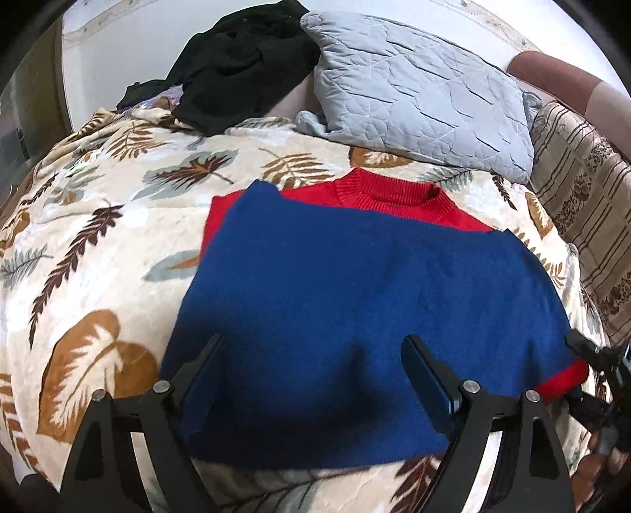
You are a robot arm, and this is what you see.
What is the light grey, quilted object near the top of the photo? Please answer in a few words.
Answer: A pillow
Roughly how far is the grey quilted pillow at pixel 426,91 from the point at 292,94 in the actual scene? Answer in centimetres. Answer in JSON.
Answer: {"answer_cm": 28.0}
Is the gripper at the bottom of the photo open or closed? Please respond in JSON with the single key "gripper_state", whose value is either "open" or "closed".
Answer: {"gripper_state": "open"}
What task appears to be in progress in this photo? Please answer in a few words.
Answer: Handling or folding clothes on a bed
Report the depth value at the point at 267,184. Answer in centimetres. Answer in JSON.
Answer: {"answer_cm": 24.2}
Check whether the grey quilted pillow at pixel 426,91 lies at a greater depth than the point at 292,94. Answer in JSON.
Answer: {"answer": false}
